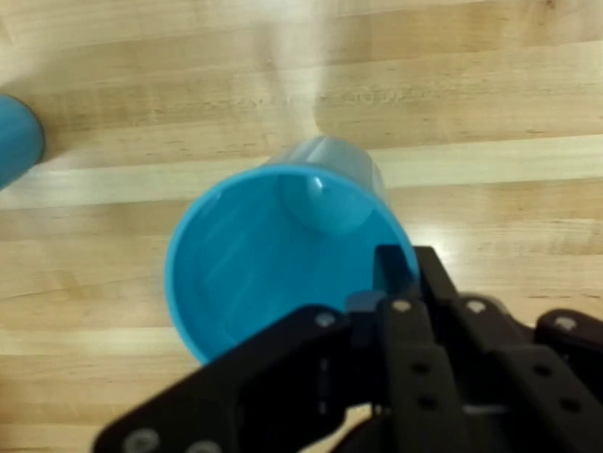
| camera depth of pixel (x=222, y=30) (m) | 0.314 |
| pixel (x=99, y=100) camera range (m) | 0.346 |
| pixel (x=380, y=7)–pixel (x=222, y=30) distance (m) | 0.093 |
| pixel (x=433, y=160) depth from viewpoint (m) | 0.327 |
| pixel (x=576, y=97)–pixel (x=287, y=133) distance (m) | 0.169 |
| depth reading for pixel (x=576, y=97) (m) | 0.299 |
